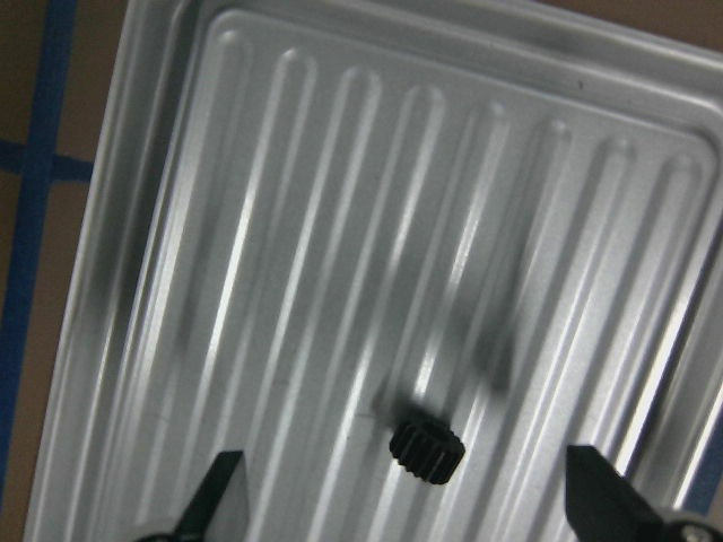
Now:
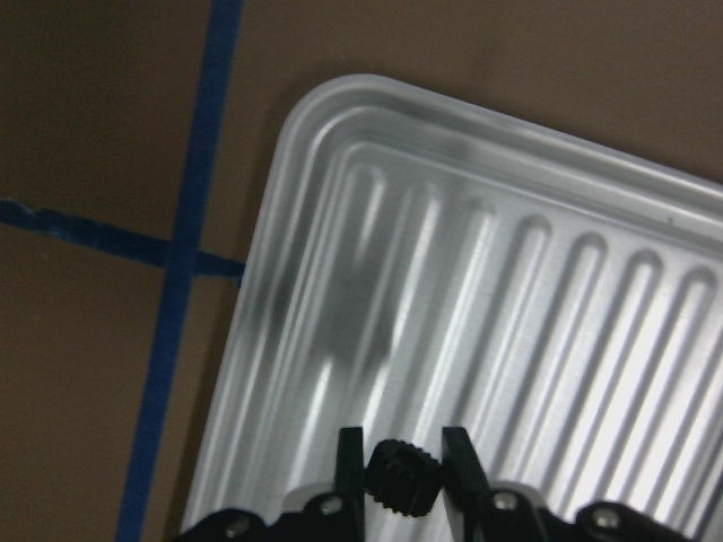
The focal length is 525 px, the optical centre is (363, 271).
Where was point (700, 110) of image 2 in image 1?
out of view
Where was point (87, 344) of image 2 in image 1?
out of view
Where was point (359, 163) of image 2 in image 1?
[227, 37]
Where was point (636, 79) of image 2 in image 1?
out of view
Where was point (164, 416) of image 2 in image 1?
[30, 345]
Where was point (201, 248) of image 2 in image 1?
[58, 152]
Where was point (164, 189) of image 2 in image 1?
[15, 85]
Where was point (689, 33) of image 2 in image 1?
out of view
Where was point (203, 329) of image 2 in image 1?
[66, 242]
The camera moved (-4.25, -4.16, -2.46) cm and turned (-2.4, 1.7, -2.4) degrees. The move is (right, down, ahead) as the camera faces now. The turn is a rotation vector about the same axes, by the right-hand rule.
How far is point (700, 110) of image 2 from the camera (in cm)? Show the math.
Match in image 1: out of view, so can't triangulate
Depth by eye ≈ 17.4 cm
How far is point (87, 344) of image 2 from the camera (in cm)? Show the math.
Match in image 1: out of view, so can't triangulate
Depth by eye ≈ 19.3 cm
